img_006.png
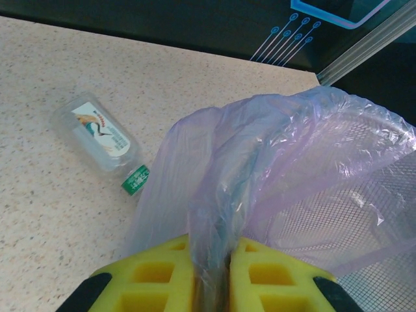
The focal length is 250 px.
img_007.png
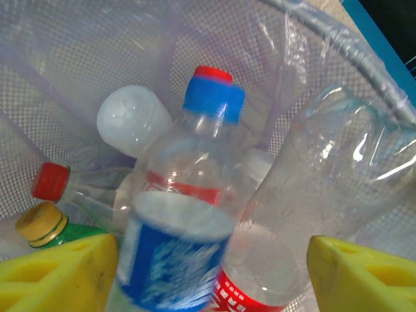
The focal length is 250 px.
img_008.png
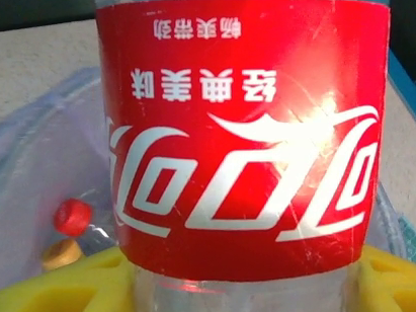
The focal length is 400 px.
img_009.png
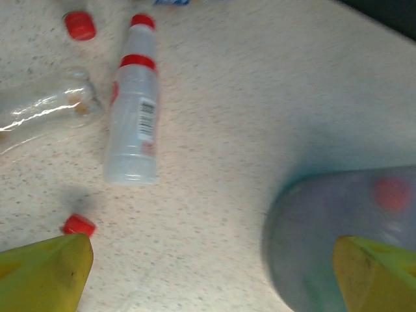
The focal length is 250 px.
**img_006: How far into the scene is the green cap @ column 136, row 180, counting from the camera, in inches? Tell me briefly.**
Looks like 12.4 inches.

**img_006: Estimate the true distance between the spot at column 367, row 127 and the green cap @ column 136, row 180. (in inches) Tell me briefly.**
9.9 inches or so.

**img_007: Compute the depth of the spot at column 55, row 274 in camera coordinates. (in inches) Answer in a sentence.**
That's 2.5 inches.

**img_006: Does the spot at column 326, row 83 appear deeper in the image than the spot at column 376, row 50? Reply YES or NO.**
YES

